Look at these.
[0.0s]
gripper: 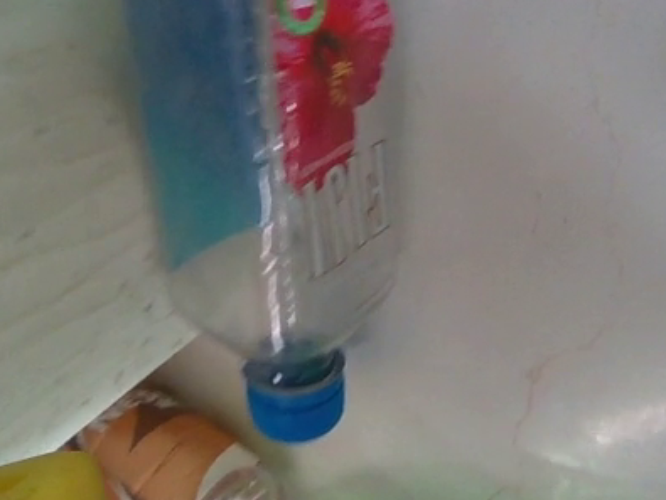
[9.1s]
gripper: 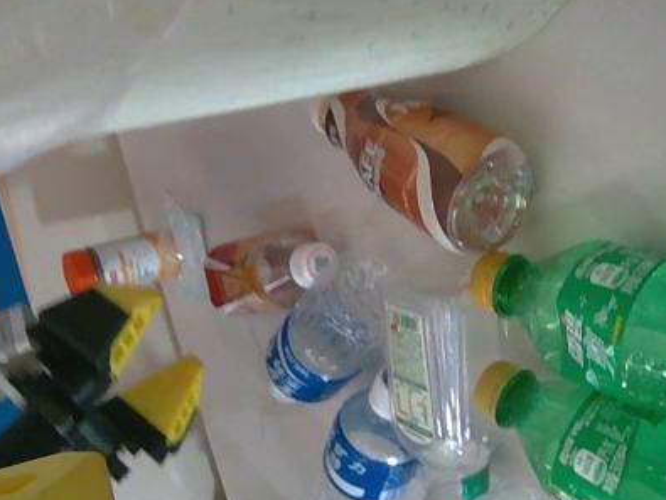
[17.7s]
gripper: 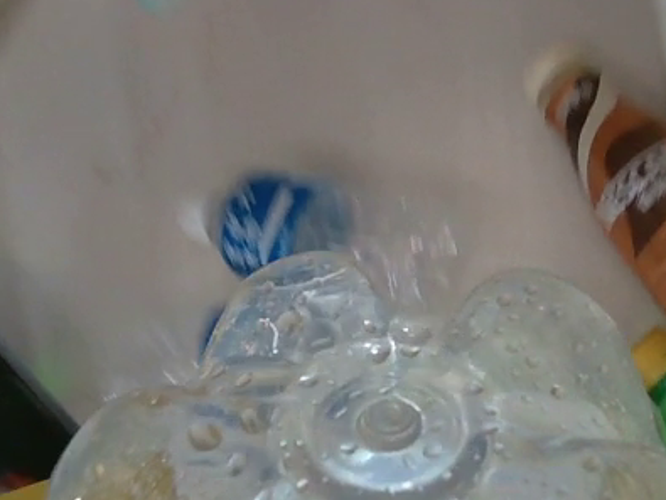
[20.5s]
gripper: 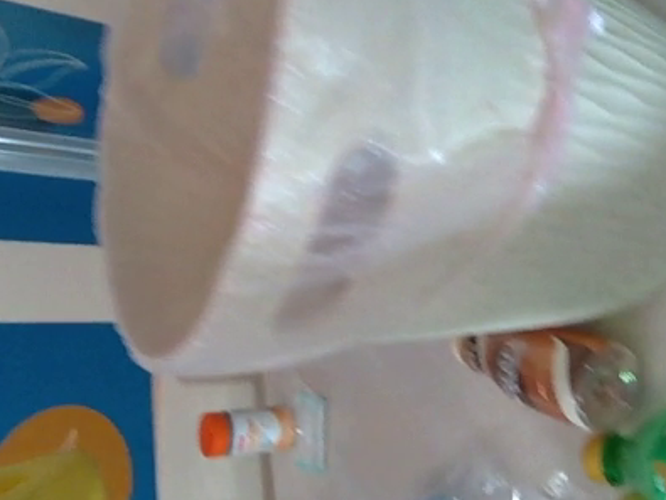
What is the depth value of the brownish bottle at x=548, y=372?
15.7 in.
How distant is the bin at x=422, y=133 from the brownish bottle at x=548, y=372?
8.8 in.
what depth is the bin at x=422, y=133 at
9.4 in.
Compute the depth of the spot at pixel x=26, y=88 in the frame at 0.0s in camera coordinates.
5.8 in.
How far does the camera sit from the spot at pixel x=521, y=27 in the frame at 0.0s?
5.8 in.
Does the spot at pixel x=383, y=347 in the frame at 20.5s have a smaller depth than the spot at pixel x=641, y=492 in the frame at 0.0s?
No.
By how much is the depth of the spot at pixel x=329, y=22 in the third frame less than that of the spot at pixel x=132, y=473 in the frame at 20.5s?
16.5 in.
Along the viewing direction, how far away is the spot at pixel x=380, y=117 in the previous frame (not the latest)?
15.8 in.
